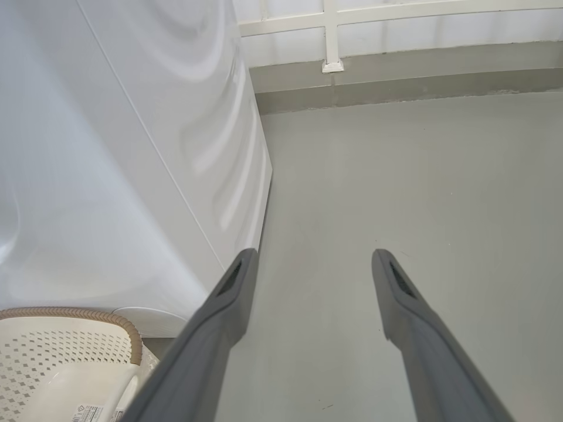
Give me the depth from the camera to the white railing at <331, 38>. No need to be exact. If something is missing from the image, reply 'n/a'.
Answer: 1.01 m.
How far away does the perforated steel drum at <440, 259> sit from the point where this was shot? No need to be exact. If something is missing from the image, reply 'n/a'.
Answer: n/a
